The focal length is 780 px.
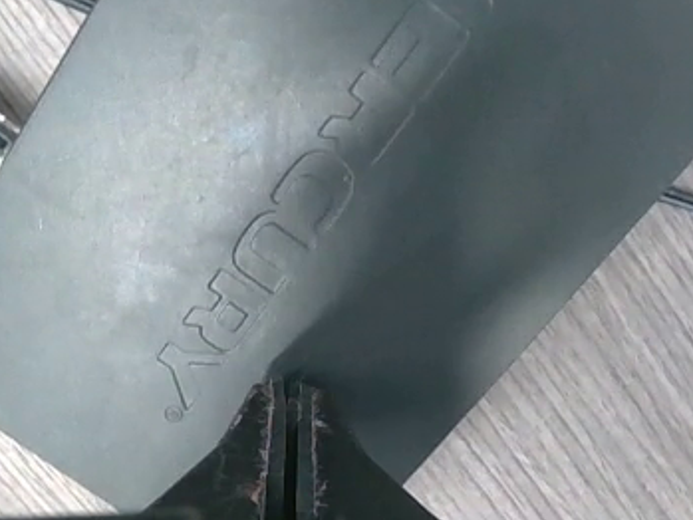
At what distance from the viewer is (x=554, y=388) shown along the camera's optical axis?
175 millimetres

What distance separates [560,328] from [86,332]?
0.328 ft

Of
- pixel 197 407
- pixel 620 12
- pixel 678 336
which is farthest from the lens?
pixel 678 336

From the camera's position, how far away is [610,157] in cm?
13.4

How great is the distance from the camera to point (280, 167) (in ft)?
0.45

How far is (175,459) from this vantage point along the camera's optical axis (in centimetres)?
15.2

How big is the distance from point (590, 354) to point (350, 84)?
0.273 ft

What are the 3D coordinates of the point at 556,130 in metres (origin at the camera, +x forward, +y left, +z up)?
(0.134, -0.035, 0.022)

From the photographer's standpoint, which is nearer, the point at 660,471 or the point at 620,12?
the point at 620,12

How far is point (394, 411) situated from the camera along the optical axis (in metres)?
0.15

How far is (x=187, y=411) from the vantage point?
15.0 centimetres

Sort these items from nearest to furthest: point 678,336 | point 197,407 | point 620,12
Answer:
point 620,12 < point 197,407 < point 678,336

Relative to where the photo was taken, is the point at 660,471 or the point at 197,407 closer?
the point at 197,407

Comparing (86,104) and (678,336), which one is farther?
(678,336)

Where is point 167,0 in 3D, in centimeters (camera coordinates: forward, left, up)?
(13.2, 3.0, 4.3)

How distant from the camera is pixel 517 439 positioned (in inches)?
7.02

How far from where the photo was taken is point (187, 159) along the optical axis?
0.453 feet

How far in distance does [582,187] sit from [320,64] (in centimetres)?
4.9

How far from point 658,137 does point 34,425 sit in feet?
0.42

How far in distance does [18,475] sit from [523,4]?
154 millimetres

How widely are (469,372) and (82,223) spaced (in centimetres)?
7.7

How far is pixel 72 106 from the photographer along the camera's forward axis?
137 mm

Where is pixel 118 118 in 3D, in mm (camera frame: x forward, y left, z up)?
(137, 40, 25)
